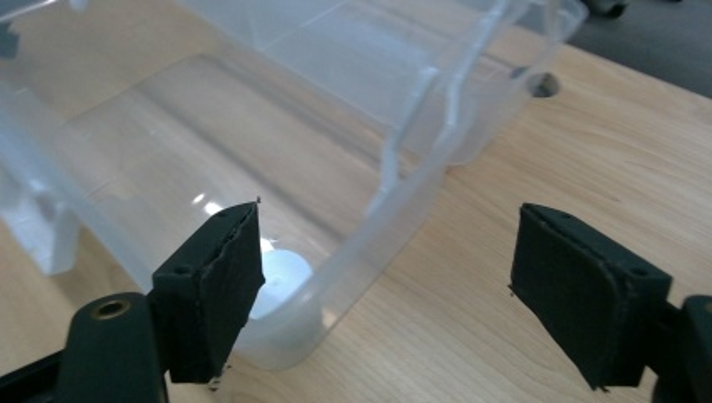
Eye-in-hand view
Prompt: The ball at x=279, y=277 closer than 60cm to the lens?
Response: Yes

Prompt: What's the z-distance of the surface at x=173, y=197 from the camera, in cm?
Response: Around 28.3cm

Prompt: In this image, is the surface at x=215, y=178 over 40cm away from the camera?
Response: No

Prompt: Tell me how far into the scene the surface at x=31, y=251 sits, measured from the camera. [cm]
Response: Around 20.0cm

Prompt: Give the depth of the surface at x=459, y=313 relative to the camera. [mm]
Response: Around 238mm

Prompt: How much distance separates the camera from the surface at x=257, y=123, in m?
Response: Around 0.330m

